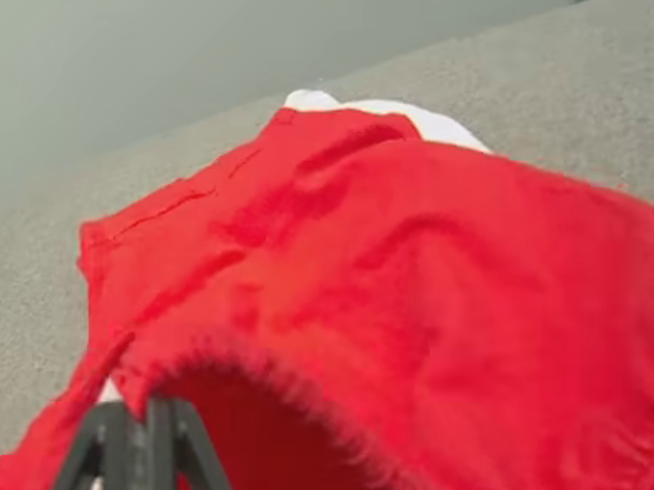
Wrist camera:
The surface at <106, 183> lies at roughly 443 millimetres from the camera.
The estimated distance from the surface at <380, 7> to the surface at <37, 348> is 442 millimetres.
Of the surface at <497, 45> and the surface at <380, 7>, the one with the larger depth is the surface at <380, 7>.
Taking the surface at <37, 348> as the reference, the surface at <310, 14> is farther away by 358 millimetres.
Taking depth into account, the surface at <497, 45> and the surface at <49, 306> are 218 millimetres apart.
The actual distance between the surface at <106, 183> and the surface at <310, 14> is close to 313 millimetres.
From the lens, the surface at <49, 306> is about 366 millimetres away.
